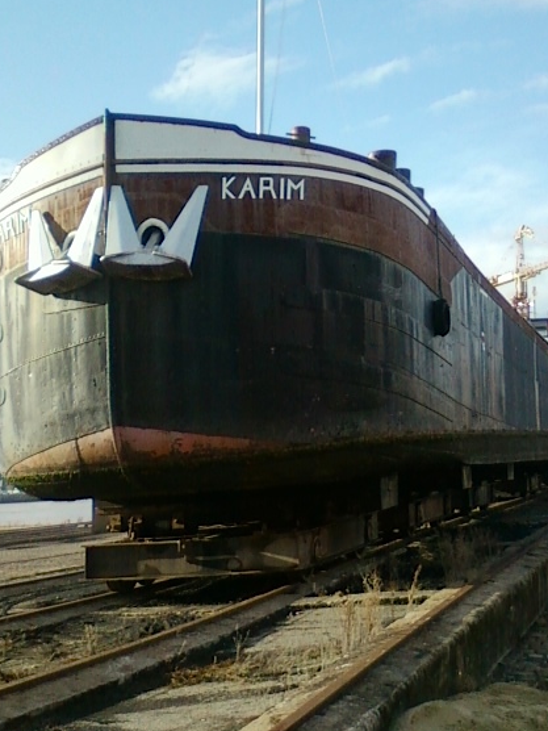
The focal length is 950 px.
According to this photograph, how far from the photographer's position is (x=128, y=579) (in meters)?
8.30

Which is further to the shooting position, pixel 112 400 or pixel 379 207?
pixel 379 207

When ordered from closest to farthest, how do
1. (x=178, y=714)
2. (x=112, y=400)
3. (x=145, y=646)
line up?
(x=178, y=714)
(x=145, y=646)
(x=112, y=400)

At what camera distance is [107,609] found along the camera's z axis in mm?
8071

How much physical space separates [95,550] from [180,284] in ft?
8.28

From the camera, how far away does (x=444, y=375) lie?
10.3 metres

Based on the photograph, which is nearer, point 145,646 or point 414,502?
point 145,646

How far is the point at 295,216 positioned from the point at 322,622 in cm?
325

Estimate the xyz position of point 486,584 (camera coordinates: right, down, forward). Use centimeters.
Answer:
(163, 168, 716)

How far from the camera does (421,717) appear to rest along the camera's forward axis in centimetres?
387

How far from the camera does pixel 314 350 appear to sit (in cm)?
776

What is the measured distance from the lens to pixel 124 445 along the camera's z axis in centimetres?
722

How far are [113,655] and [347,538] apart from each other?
4.12 metres

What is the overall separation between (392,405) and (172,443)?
2.28m

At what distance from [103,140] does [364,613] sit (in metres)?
4.19

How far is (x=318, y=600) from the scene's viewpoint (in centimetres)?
736

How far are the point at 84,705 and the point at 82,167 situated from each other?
441cm

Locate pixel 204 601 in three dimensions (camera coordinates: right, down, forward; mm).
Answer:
(-618, 2095, 8376)

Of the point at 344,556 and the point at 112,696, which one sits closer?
the point at 112,696

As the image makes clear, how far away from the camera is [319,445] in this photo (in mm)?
7766

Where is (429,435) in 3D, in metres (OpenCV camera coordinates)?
(1.58, 0.72, 9.56)

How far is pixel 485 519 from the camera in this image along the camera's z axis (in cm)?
1532

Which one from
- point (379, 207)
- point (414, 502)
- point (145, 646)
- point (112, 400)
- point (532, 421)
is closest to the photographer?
point (145, 646)
